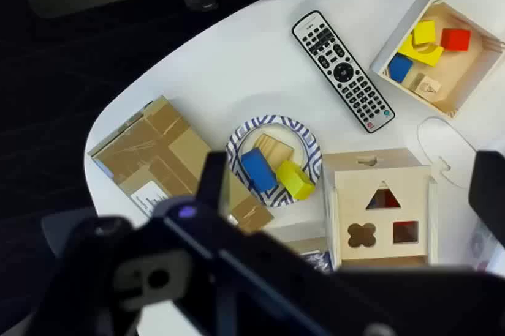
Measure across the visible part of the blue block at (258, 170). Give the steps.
True size ≈ 6.9 cm
Edge pixels: (248, 152), (269, 189)
Size in the image = √((269 - 248)² + (189 - 152)²) = 43 px
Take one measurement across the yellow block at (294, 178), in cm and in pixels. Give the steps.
True size ≈ 6.7 cm
Edge pixels: (281, 163), (308, 196)
Size in the image = √((308 - 281)² + (196 - 163)²) = 43 px
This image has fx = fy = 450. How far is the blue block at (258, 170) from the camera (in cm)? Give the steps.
Distance = focal length × true size / size in the image = 450 × 6.9 / 43 = 72.2 cm
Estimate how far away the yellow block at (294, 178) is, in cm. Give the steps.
Distance = focal length × true size / size in the image = 450 × 6.7 / 43 = 70.1 cm
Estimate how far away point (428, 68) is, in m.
0.679
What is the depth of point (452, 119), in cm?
70.7
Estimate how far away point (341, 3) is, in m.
0.667
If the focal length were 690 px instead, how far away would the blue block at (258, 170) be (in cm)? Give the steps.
Distance = focal length × true size / size in the image = 690 × 6.9 / 43 = 110.7 cm
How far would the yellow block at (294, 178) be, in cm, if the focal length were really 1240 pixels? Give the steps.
Distance = focal length × true size / size in the image = 1240 × 6.7 / 43 = 193.2 cm
